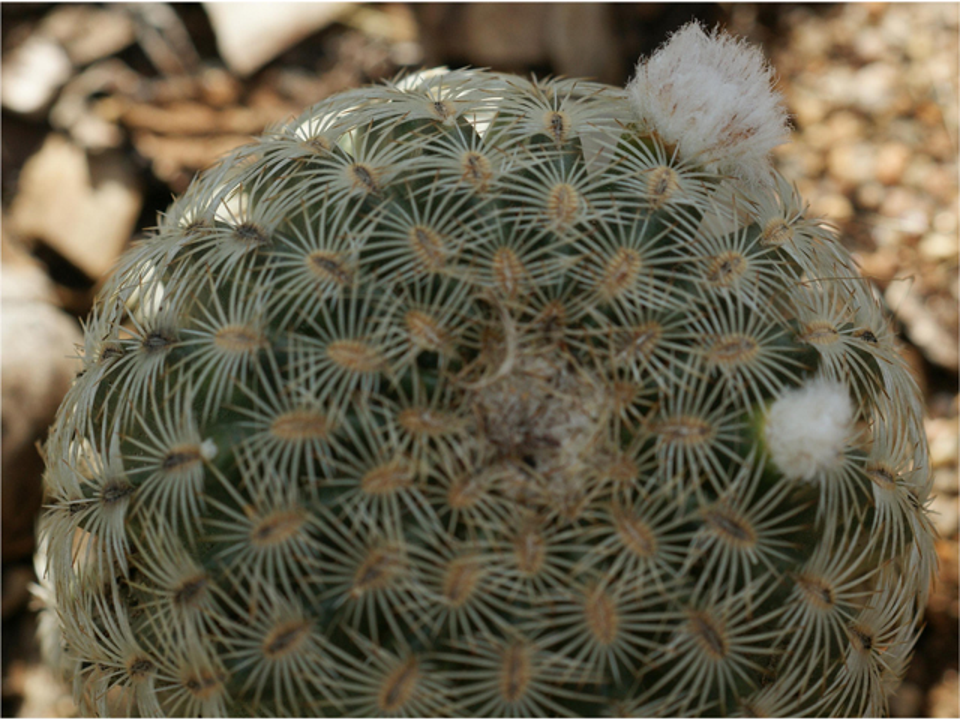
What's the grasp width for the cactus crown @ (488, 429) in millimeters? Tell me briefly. The width of the cactus crown @ (488, 429) is 59mm.
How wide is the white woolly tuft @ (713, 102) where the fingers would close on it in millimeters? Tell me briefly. To fit around the white woolly tuft @ (713, 102), the fingers should spread 12mm.
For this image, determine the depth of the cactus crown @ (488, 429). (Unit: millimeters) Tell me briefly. Measured from the camera, the cactus crown @ (488, 429) is 86mm away.
